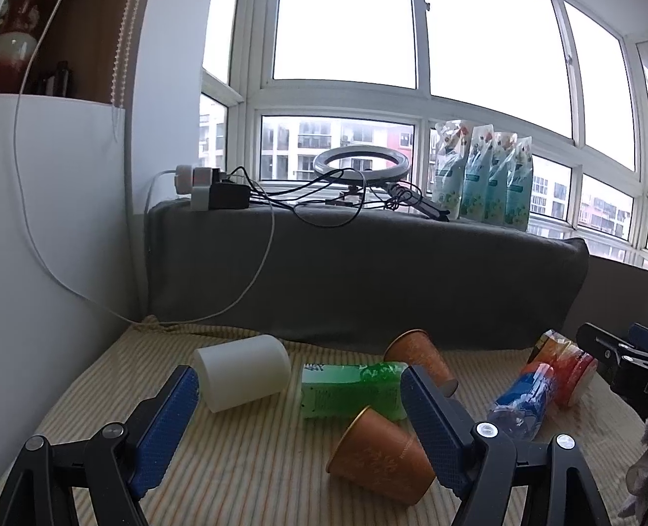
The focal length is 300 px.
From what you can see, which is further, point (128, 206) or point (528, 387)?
point (128, 206)

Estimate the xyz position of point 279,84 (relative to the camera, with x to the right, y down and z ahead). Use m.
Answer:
(-0.164, -0.720, 1.059)

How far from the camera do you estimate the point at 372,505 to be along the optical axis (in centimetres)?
19.4

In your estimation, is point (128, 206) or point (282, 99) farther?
point (282, 99)

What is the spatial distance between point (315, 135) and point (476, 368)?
1062 mm

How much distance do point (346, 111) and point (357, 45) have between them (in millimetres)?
326

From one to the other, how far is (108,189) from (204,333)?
0.967 feet

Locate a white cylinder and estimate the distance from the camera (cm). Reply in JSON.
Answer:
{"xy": [244, 374], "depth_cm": 28.7}

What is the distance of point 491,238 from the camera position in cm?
44.6

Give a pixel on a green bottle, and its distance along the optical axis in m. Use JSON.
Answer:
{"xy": [350, 391], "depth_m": 0.280}

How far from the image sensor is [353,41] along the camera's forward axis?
1018 millimetres

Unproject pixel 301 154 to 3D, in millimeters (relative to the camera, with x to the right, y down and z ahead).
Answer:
(-88, -448, 1197)

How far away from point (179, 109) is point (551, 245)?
0.82 meters

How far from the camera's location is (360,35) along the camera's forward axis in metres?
1.01

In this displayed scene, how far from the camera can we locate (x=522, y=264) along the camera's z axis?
451 mm

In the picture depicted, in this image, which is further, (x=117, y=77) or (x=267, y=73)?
(x=267, y=73)

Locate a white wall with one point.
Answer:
(10, 254)

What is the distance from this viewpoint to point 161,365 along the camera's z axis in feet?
1.16

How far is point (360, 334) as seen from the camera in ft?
1.56

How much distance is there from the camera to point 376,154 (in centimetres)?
82.1
